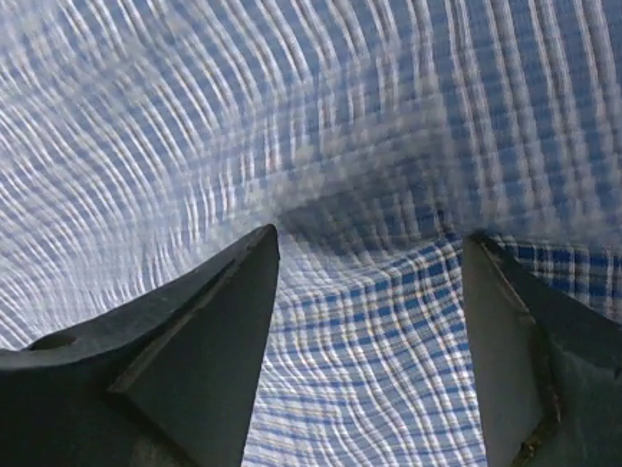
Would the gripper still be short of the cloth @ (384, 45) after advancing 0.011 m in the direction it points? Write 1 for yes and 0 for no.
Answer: 1
